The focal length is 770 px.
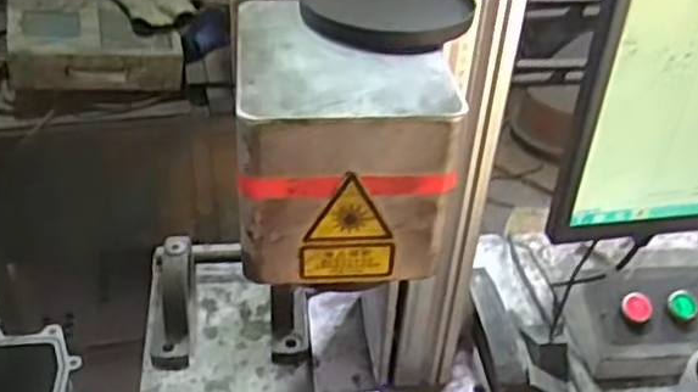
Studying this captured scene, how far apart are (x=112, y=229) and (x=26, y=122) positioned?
18.30 inches

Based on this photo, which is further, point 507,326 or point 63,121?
point 63,121

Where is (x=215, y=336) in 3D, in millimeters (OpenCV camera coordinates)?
(-141, 148, 810)

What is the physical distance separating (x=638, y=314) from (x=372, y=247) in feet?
1.697

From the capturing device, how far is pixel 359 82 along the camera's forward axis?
1.129ft

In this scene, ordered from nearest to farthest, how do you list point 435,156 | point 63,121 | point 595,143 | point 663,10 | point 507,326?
point 435,156 → point 663,10 → point 595,143 → point 507,326 → point 63,121

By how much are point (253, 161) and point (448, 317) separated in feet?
1.374

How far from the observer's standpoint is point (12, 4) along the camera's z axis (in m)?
1.428

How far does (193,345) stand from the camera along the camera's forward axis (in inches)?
31.39

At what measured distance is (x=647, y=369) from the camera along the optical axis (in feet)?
2.518

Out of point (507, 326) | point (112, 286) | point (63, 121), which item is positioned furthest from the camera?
point (112, 286)

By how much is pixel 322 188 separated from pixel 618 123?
310 mm

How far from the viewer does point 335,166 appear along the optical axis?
13.20 inches

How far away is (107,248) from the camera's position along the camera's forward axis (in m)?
1.826

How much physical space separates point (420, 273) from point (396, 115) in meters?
0.092

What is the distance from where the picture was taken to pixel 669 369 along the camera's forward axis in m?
0.768

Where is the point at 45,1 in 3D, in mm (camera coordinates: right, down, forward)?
(-573, -367, 1447)

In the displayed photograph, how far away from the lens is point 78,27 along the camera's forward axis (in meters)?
1.430

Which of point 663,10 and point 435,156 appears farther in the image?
point 663,10

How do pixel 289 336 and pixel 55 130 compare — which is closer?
pixel 289 336

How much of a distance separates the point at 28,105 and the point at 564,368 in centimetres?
112.4

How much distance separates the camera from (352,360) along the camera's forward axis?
0.776m

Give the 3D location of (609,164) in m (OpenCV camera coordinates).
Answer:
(0.196, -0.023, 0.589)
